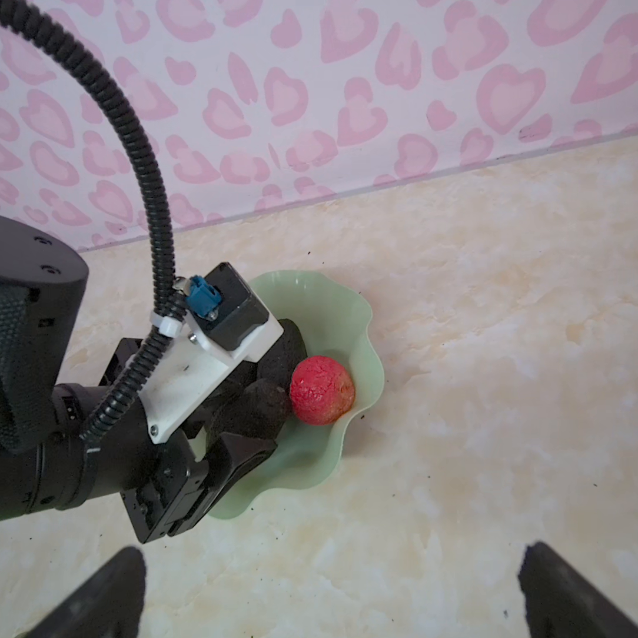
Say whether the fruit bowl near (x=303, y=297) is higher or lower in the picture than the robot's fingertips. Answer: The fruit bowl near (x=303, y=297) is higher in the picture.
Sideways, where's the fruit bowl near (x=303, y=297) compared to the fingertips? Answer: Measured left/right from the fingertips, the fruit bowl sits 0.8 inches left.
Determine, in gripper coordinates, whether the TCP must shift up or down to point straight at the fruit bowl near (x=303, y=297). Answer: In the gripper's own frame, the vertical direction toward the fruit bowl near (x=303, y=297) is down.
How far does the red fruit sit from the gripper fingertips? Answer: From the fingertips, the distance to the red fruit comes to 8.9 inches.
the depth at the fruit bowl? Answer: The image puts the fruit bowl at a depth of 15.8 inches.
